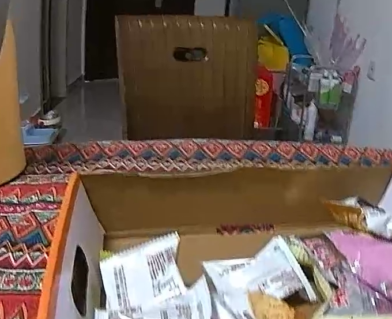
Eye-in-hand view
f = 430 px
Tell me how far into the scene the spot at (x=304, y=109) sits, measured from the camera.
A: 5.40 m
B: 3.37 m
C: 1.31 m
D: 2.10 m
D: 2.10 m

How far is the spot at (x=229, y=34) away from the spot at (x=268, y=215)?
A: 0.43 m
B: 0.86 m
B: 0.86 m

Range to the spot at (x=229, y=34)?
A: 1.76 m
B: 1.18 m
B: 1.18 m

